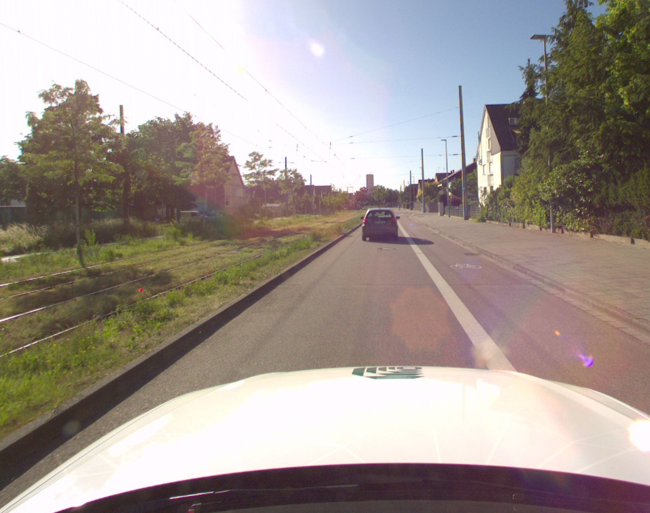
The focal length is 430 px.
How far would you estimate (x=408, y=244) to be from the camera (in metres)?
17.0

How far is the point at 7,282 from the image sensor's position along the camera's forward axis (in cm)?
1140

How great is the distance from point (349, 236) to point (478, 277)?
46.0 feet

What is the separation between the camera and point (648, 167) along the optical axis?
33.6 ft

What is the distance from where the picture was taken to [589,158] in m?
13.8

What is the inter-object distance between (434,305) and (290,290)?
9.17ft

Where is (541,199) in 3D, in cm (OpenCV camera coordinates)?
(973, -244, 1786)

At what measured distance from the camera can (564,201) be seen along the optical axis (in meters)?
15.0

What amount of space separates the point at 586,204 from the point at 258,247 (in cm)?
1272

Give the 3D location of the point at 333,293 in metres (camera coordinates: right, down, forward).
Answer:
(0.19, 0.63, 7.74)

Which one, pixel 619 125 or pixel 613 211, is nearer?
pixel 619 125

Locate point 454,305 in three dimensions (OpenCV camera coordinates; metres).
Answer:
(2.02, 0.75, 6.48)

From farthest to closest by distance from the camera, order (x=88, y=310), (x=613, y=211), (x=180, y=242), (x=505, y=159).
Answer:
(x=505, y=159) → (x=180, y=242) → (x=613, y=211) → (x=88, y=310)

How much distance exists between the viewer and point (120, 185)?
39852 millimetres

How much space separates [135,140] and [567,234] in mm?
32184

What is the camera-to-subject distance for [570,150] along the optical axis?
48.8 feet

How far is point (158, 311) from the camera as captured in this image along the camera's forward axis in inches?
249

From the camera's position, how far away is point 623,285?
6694 millimetres

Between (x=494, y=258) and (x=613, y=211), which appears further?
(x=613, y=211)

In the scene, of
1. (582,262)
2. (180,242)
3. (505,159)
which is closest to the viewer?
(582,262)

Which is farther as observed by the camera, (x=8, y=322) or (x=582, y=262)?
(x=582, y=262)

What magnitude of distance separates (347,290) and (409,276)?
6.33ft

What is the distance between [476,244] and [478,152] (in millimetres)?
42334
